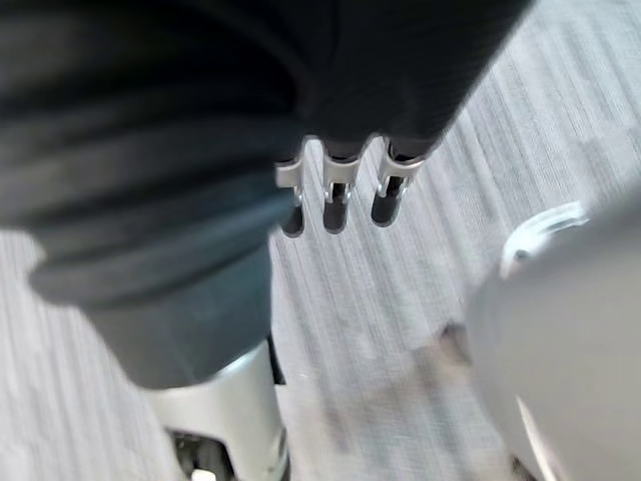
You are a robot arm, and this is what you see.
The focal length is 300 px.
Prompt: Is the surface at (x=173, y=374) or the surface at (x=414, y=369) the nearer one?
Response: The surface at (x=173, y=374)

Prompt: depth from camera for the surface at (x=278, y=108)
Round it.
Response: 5 cm

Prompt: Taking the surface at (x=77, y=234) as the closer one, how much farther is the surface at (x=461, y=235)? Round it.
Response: 45 cm

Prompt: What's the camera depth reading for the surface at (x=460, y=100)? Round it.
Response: 7 cm

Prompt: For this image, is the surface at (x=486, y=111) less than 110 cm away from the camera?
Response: Yes

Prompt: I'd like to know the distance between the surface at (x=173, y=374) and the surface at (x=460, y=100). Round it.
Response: 8 cm

